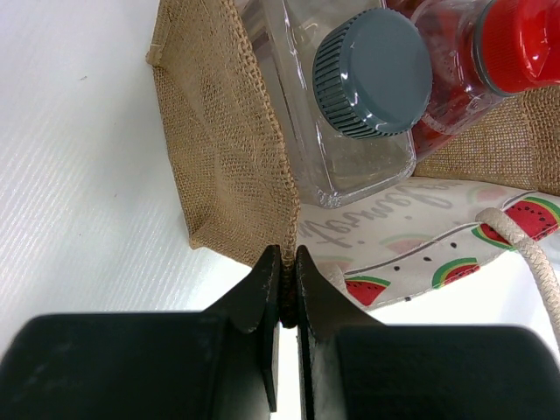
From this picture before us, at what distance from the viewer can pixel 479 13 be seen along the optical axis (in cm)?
10.8

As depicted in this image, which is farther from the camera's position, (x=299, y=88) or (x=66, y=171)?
(x=66, y=171)

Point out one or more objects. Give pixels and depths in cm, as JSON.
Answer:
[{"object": "grey cap", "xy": [372, 73], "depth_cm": 9.7}]

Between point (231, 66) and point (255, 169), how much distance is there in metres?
0.041

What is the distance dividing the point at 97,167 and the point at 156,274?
0.275 ft

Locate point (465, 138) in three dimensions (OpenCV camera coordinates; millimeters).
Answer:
(135, -53, 252)

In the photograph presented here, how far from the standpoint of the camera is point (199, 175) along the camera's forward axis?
0.219m

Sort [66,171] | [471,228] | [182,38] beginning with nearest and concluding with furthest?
1. [182,38]
2. [471,228]
3. [66,171]

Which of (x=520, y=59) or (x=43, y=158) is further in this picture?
(x=43, y=158)

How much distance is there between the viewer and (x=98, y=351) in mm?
32

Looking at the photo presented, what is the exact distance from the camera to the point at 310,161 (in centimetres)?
14.3

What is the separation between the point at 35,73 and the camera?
20.8 centimetres

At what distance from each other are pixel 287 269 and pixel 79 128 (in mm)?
179

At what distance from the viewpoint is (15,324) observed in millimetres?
216

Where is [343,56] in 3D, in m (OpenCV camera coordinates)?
(0.017, -0.043, 0.096)

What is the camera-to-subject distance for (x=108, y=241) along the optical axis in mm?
233

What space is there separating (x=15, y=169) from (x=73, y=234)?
5.1 cm

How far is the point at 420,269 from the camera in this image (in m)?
0.181
